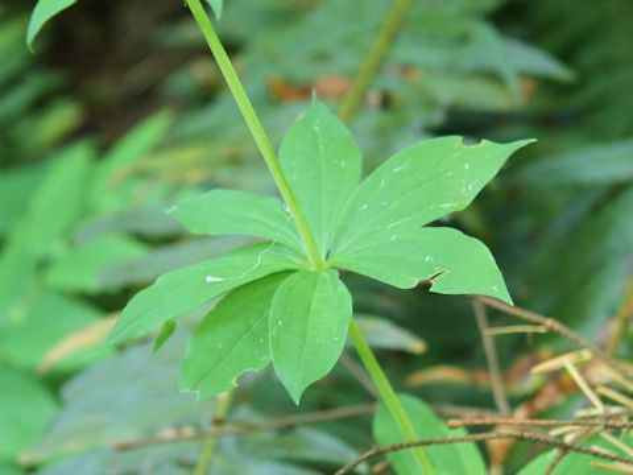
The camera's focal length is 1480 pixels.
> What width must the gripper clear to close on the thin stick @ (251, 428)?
3 mm
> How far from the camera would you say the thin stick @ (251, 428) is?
727 mm
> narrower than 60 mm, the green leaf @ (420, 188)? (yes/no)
Yes
